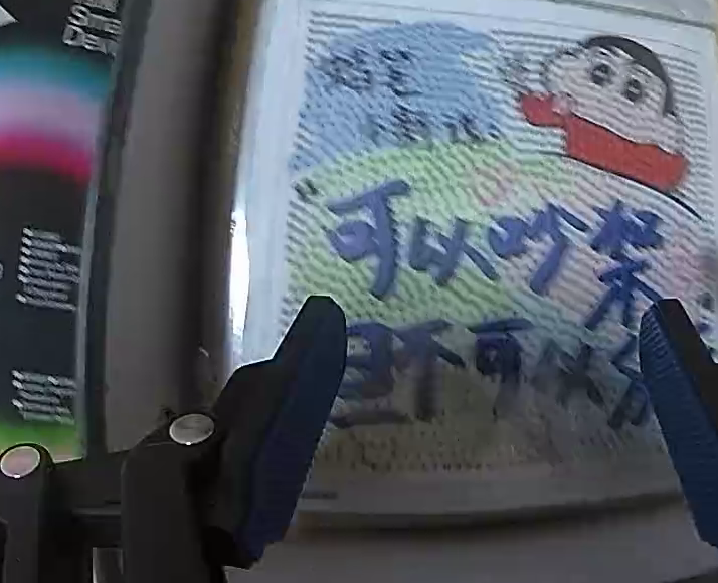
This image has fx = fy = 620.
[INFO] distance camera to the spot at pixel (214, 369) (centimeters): 18.1
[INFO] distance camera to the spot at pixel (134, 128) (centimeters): 12.6
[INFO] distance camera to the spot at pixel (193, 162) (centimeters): 17.8
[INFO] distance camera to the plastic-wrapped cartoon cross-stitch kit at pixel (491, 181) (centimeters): 18.4
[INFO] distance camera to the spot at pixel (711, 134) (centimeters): 19.0
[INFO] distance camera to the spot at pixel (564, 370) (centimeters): 18.2
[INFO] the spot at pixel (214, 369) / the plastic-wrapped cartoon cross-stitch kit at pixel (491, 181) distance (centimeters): 10.2
